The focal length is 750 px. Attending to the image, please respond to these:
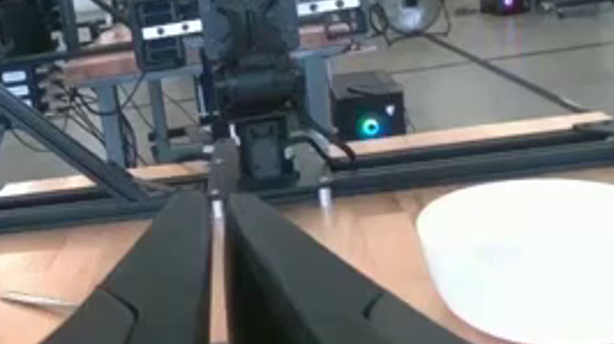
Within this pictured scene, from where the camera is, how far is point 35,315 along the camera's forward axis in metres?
0.619

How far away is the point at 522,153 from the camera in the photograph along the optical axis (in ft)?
2.732

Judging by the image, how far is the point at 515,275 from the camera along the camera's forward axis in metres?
0.579

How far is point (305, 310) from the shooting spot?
74 millimetres

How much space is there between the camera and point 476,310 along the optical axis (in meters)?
0.580

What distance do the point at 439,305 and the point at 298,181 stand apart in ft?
0.794

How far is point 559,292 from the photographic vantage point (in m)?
0.570

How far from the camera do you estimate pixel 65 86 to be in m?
1.833

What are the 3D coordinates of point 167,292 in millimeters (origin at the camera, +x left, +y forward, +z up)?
(14, 72, -12)

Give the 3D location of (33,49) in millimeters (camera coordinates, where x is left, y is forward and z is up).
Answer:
(737, 1906, 330)

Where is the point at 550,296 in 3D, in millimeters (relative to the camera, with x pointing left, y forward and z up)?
(-163, 570, -84)

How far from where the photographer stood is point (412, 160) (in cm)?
84.5

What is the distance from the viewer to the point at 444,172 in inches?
32.18
